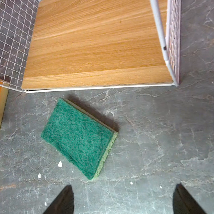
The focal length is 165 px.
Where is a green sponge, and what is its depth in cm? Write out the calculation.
Position in the image: (78, 137)
Opposite edges: (65, 157), (93, 115)
Size in the image = √((93 − 65)² + (157 − 115)²) = 50 px
Real size ≈ 7.2 cm
Distance from the camera = focal length × real size / size in the image = 165 × 7.2 / 50 = 23.8 cm
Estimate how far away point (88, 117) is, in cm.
24.3
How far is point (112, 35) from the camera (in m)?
0.262
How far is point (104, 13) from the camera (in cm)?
27.9
